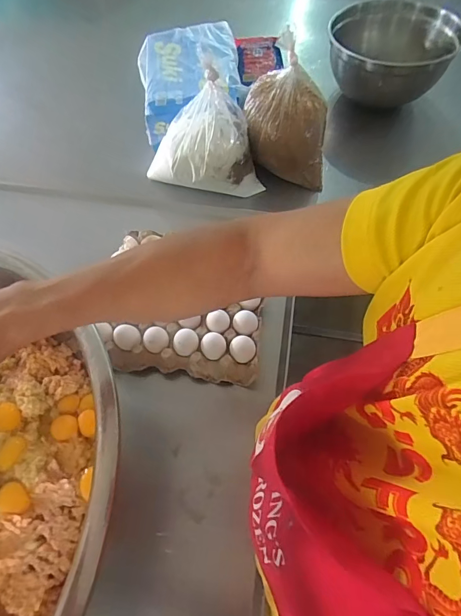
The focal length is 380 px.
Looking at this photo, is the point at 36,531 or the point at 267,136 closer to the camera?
the point at 36,531

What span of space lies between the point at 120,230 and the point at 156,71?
1.426 ft

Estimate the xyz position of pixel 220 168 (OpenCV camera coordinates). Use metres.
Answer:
(-0.022, -0.296, 0.789)

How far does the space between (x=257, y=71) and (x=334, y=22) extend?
23.2 cm

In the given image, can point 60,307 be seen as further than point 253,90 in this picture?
No

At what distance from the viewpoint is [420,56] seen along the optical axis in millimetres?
1058

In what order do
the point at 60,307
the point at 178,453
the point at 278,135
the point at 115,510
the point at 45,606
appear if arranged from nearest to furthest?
the point at 60,307 < the point at 45,606 < the point at 115,510 < the point at 178,453 < the point at 278,135

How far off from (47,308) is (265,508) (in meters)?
0.271

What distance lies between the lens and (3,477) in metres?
0.479

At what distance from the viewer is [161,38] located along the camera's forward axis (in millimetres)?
967

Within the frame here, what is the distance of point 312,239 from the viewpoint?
12.28 inches

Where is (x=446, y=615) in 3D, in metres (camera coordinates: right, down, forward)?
(0.095, 0.135, 0.182)

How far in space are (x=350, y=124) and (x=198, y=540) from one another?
105.2 centimetres

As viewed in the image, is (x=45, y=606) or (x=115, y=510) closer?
(x=45, y=606)

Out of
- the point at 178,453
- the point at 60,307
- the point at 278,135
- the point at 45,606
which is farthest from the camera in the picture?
the point at 278,135

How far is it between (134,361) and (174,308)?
313 millimetres

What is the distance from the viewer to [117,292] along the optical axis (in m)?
0.344

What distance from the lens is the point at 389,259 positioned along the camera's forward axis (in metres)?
0.274

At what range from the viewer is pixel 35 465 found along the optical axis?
477 mm

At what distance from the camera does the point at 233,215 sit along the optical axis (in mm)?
819

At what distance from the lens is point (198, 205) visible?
0.828 m

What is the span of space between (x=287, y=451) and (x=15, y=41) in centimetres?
163.5

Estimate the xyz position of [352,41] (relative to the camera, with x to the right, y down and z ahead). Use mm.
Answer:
(343, -746, 1031)
